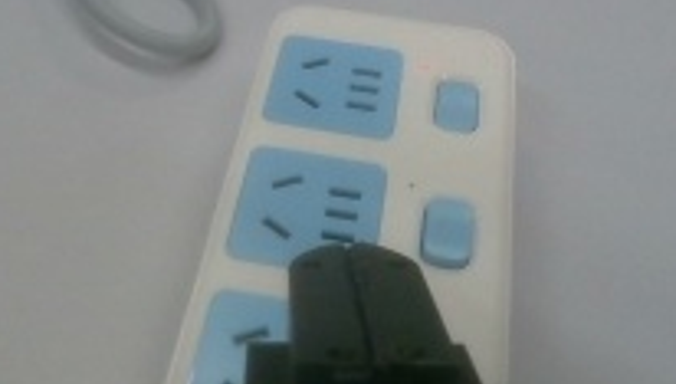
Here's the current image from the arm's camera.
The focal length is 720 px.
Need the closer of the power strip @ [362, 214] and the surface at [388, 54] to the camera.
the power strip @ [362, 214]

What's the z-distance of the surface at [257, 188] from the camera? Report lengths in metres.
approximately 0.17 m

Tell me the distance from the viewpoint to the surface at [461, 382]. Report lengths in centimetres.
approximately 8 cm

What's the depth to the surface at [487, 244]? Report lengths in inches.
approximately 7 in

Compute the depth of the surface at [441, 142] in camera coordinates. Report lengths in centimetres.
approximately 19 cm

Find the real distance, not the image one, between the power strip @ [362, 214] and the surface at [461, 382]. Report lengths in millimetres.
approximately 95 mm

